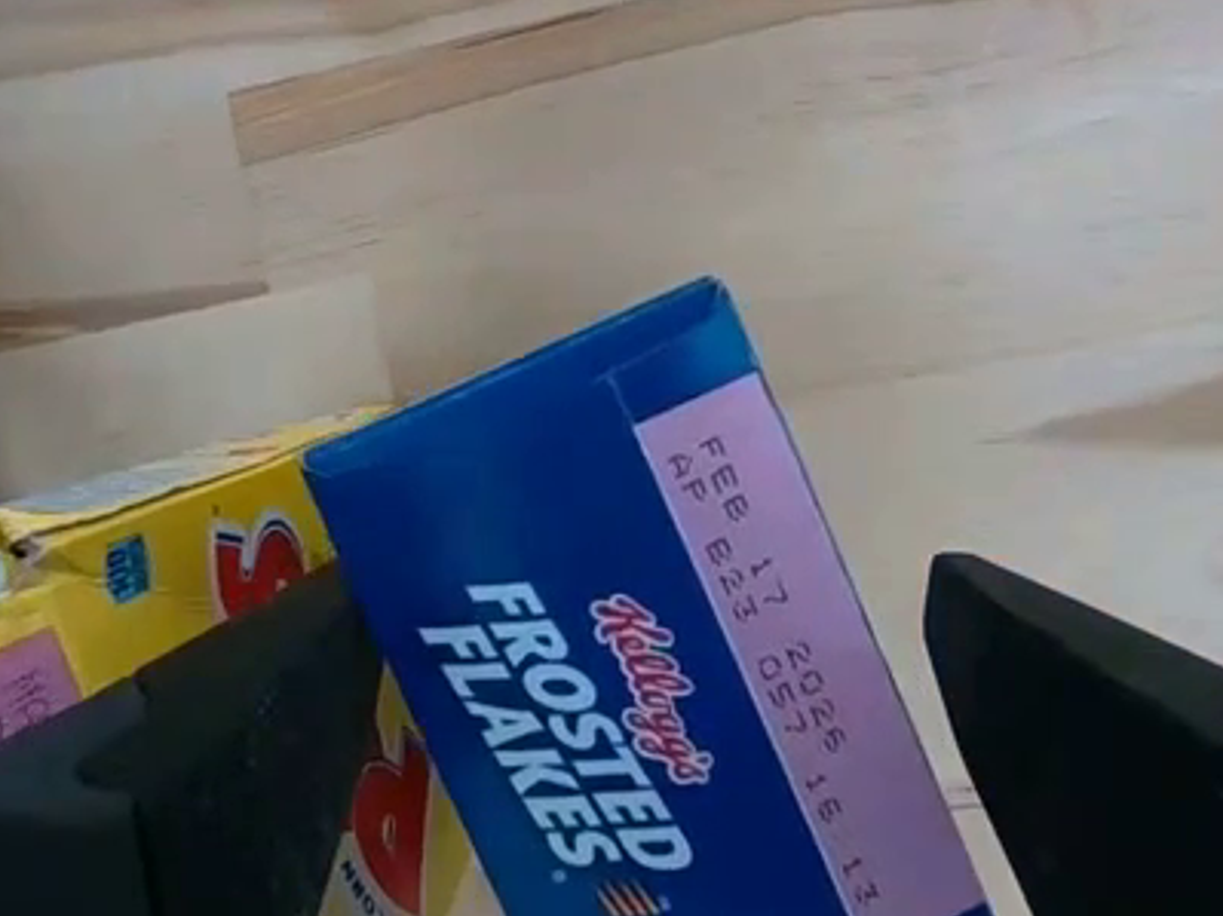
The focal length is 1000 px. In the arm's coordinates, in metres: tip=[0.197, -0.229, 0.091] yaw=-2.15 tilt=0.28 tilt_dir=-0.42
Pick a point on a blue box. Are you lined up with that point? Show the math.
Blue box: at (654, 635)
Spot straight below the gripper: (671, 600)
Gap right in the picture ≈ -0.002 m
Gap up in the picture ≈ 0.000 m
Picture right, in the arm's axes = (cos(yaw), sin(yaw)) = (cos(-2.15), sin(-2.15)) = (-0.547, -0.837)
Picture up, in the arm's axes = (-sin(yaw), cos(yaw)) = (0.837, -0.547)
Move = gap right * picture right + gap up * picture up = -0.002 * (-0.547, -0.837) + 0.000 * (0.837, -0.547) = (0.001, 0.002) m
Goal = tip + move = (0.197, -0.229) + (0.001, 0.002) = (0.198, -0.227) m
Length of the move = sqrt(0.001^2 + 0.002^2) = 0.002 m
Lined up (within 0.02 m)? 0.002 < 0.02, so yes
